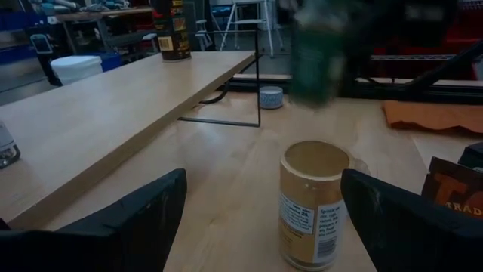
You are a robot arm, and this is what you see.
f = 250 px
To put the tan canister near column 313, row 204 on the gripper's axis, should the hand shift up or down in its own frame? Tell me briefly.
Shift down.
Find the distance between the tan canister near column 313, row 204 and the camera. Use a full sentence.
As far as I can tell, the tan canister near column 313, row 204 is 18.8 cm from the camera.
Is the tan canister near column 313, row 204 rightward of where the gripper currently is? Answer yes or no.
yes
